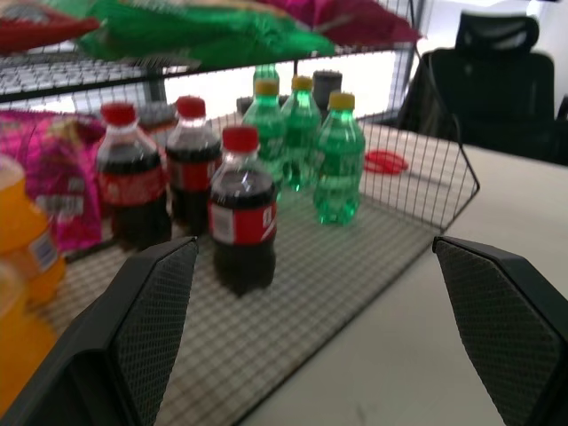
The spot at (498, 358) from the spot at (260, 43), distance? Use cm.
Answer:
18.8
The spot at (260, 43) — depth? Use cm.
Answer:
19.8
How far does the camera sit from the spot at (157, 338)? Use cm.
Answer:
7.4
